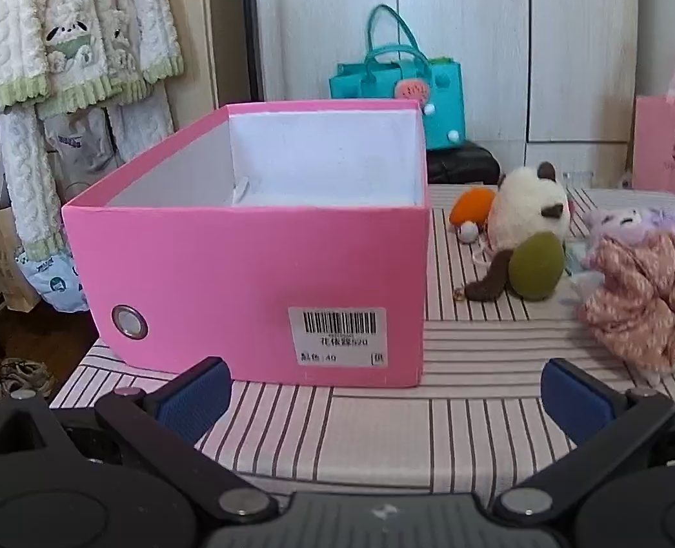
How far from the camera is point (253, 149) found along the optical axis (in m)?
0.500

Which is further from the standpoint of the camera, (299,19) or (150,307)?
(299,19)

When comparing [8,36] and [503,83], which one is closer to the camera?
[8,36]

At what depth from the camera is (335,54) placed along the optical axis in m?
1.136

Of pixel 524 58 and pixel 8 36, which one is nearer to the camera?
pixel 8 36

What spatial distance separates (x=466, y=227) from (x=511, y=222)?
0.058 metres

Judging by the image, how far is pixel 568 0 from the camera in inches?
40.33

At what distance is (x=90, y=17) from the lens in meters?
0.864

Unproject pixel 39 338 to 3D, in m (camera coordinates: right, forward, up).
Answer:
(-1.026, 1.410, -0.228)

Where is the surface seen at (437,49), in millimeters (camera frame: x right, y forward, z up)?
(249, 1121, 576)

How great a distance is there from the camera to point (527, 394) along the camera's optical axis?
253 mm

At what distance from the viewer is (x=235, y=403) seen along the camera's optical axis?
0.868 feet

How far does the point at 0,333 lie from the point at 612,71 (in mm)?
2115

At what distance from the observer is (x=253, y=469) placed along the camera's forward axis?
223mm

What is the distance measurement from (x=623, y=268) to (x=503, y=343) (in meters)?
0.092

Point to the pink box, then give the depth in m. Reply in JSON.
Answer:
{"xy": [250, 291], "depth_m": 0.244}

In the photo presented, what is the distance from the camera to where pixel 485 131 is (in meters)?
1.226

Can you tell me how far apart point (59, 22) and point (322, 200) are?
0.788 meters
